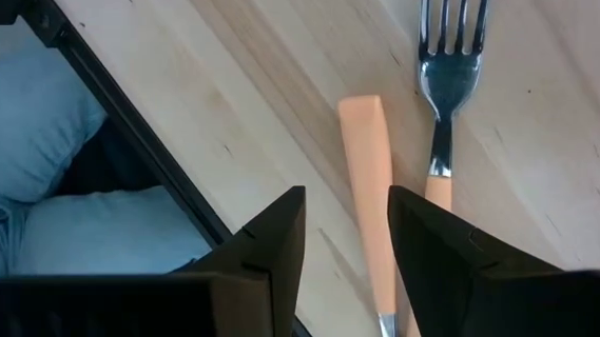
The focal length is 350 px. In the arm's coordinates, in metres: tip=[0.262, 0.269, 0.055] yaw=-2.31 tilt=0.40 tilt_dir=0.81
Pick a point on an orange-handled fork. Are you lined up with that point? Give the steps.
Orange-handled fork: at (441, 116)
Where the gripper would land: (390, 155)
Gap right in the picture ≈ 0.019 m
Gap up in the picture ≈ 0.018 m
Picture right, in the arm's axes = (cos(yaw), sin(yaw)) = (cos(-2.31), sin(-2.31)) = (-0.674, -0.739)
Picture up, in the arm's axes = (-sin(yaw), cos(yaw)) = (0.739, -0.674)
Move = gap right · picture right + gap up · picture up = 0.019 · (-0.674, -0.739) + 0.018 · (0.739, -0.674) = (0.000, -0.026) m
New position = tip + move = (0.262, 0.269) + (0.000, -0.026) = (0.262, 0.243) m
Length of the move = √(0.000² + (-0.026)²) = 0.026 m
Lined up (within 0.02 m)? 0.026 ≥ 0.02, so no
